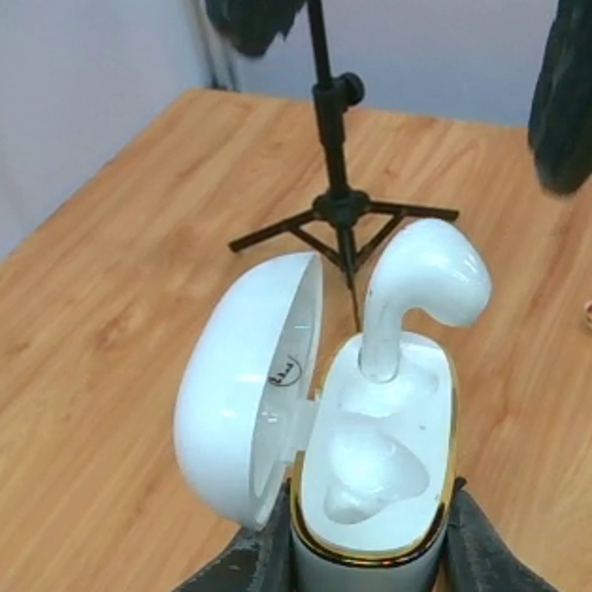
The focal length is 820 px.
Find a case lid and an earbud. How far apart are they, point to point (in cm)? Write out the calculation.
Case lid: pixel (246, 410), depth ~ 10.3 cm
Earbud: pixel (428, 276), depth ~ 12.2 cm
Difference in the image plane ~ 3.1 cm
Depth difference = 12.2 - 10.3 = 1.9 cm
Distance = sqrt(difference in the image plane**2 + depth difference**2) = sqrt(3.1**2 + 1.9**2) = 3.6 cm
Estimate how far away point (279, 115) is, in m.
0.826
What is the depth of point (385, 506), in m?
0.112
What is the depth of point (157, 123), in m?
0.834
